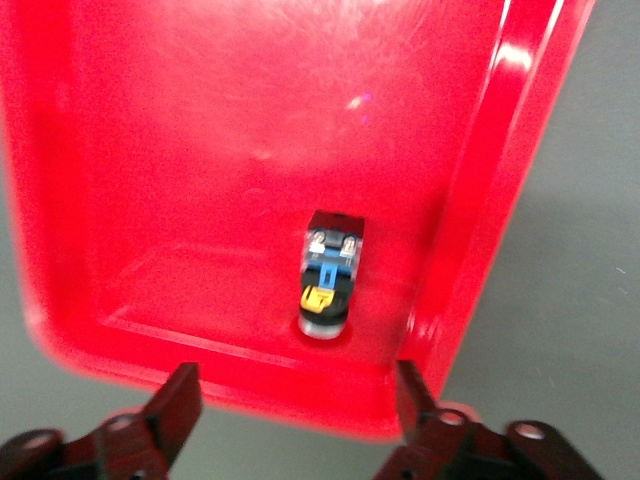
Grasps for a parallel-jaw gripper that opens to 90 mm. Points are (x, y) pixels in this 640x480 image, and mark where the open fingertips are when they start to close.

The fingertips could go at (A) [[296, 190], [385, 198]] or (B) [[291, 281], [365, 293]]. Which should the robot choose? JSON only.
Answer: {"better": "B", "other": "slips"}

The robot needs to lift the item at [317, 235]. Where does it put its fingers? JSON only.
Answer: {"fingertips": [[288, 267], [371, 282]]}

